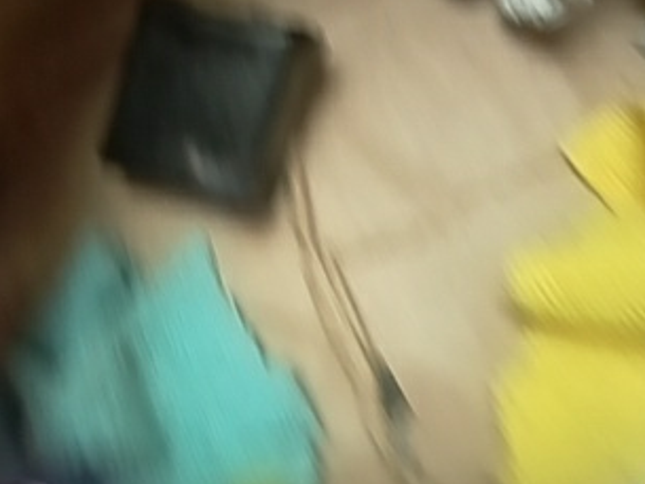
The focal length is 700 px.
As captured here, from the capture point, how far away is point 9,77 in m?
0.176

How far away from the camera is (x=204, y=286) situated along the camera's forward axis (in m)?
0.178

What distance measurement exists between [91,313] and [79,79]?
0.202 ft

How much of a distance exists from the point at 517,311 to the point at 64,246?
0.116 m

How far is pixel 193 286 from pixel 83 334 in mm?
30

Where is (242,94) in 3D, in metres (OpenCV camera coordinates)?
(-0.019, -0.034, 0.164)

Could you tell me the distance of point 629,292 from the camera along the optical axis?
0.144 meters

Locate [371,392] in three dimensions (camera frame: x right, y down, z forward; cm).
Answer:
(1.2, 3.7, 17.0)

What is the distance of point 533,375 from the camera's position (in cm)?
16.2

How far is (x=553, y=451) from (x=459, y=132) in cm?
8.0

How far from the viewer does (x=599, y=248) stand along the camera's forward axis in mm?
151

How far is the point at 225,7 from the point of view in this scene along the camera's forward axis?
0.179 metres

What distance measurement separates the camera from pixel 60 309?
17.7cm

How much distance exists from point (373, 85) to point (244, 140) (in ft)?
0.126

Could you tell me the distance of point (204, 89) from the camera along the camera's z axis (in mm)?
165

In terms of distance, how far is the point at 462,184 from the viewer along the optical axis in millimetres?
175

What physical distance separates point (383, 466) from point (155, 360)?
62 millimetres

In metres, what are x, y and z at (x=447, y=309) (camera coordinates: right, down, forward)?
(0.031, 0.017, 0.171)
